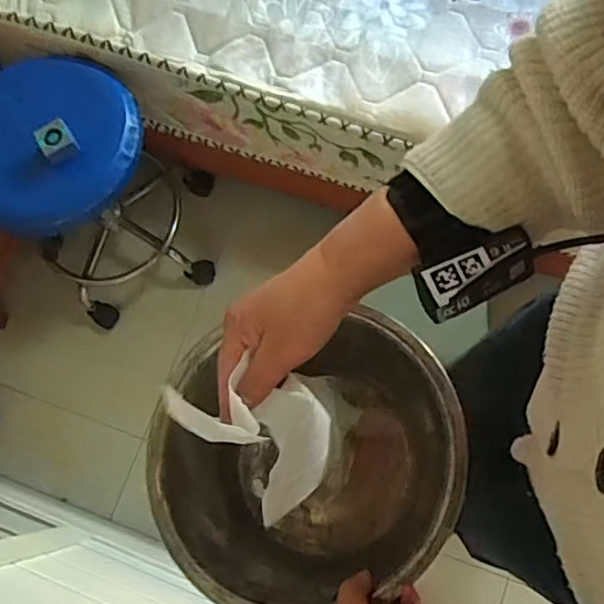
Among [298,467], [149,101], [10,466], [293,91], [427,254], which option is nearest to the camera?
[427,254]

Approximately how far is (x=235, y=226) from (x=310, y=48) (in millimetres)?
534

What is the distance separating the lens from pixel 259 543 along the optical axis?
53.8 cm

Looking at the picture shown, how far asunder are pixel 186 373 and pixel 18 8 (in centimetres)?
85.4

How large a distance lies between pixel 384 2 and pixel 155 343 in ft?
2.770

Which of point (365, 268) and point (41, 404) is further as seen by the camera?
point (41, 404)

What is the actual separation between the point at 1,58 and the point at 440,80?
0.774 m

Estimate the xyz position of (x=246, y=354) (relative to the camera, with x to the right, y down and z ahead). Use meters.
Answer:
(-0.036, 0.034, 0.401)

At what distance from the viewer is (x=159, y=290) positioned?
1391 mm

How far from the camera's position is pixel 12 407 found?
1.373 meters

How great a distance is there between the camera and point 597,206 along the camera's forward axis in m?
0.345

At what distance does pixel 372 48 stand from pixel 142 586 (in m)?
0.952

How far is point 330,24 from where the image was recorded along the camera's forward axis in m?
1.031

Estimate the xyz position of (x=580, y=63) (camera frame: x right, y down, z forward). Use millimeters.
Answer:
(142, -122, 315)

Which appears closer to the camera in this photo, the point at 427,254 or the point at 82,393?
the point at 427,254

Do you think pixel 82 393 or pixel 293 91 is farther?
pixel 82 393

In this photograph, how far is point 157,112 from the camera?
1148 mm

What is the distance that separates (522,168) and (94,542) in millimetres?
1058

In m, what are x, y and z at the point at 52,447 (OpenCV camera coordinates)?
(-0.539, 0.315, 1.344)

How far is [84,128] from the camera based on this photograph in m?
1.019

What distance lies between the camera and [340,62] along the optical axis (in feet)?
3.310

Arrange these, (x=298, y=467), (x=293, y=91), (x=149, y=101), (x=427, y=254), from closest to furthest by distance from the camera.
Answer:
1. (x=427, y=254)
2. (x=298, y=467)
3. (x=293, y=91)
4. (x=149, y=101)

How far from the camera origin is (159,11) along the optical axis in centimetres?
105.9
